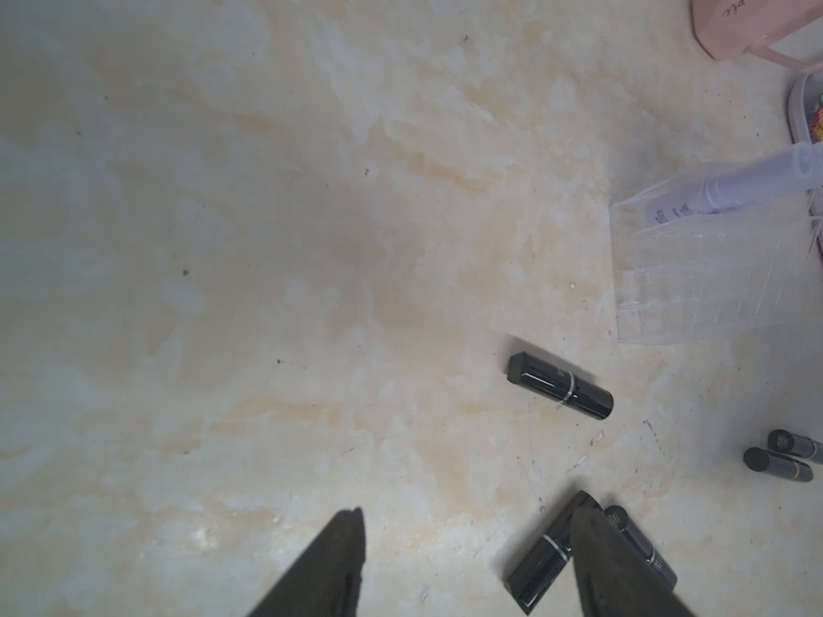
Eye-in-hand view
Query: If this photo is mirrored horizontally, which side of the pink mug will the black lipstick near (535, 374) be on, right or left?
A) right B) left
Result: A
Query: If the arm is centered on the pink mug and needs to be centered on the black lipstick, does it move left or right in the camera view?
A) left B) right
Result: A
